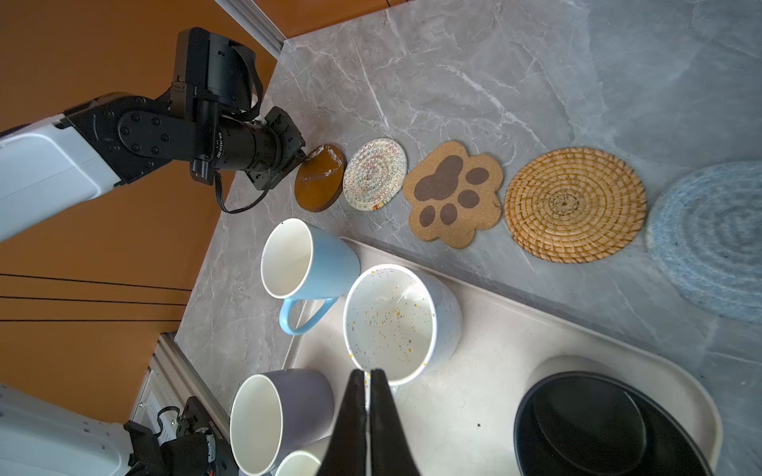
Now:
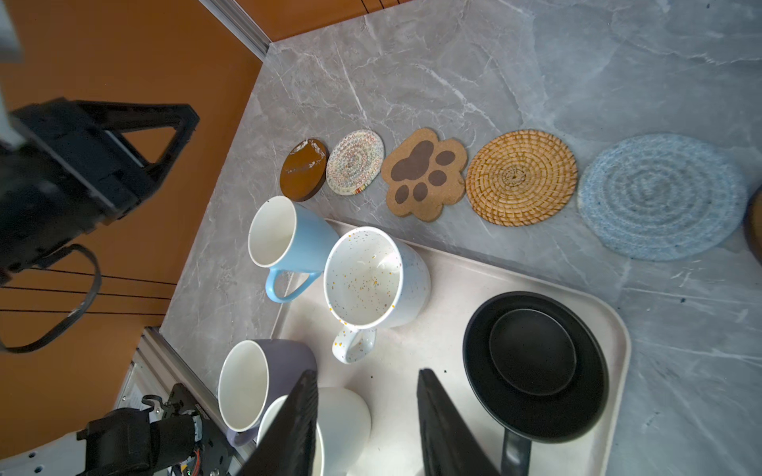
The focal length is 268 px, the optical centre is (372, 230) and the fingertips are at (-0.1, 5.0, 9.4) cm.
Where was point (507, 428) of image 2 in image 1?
out of view
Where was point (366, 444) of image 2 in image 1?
out of view
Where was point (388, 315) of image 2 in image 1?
[419, 372]
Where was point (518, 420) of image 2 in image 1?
out of view
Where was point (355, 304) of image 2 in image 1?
[377, 344]
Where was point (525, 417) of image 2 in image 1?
out of view
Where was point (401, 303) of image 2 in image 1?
[433, 356]
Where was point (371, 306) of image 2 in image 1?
[394, 342]
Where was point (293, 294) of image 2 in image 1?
[307, 325]
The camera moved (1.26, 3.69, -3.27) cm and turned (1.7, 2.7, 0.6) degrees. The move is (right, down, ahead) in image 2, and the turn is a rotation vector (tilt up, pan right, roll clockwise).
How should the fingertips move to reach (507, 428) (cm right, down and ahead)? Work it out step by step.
Match in image 1: out of view, so can't triangulate
Depth by eye ≈ 16.8 cm
Right of the camera ≈ 8.5 cm
Down from the camera ≈ 11.7 cm
From the fingertips = (right, down, depth) − fingertips = (8.5, 11.7, 16.8) − (-0.1, 5.0, 9.4) = (8.6, 6.7, 7.4) cm
Would the fingertips close on that exact spot? no
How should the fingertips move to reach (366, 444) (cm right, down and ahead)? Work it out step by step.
Match in image 1: out of view, so can't triangulate
Depth by eye ≈ 29.5 cm
Right of the camera ≈ -0.6 cm
Down from the camera ≈ 22.1 cm
From the fingertips = (right, down, depth) − fingertips = (-0.6, 22.1, 29.5) − (-0.1, 5.0, 9.4) = (-0.5, 17.1, 20.1) cm
Would the fingertips close on that exact spot? no
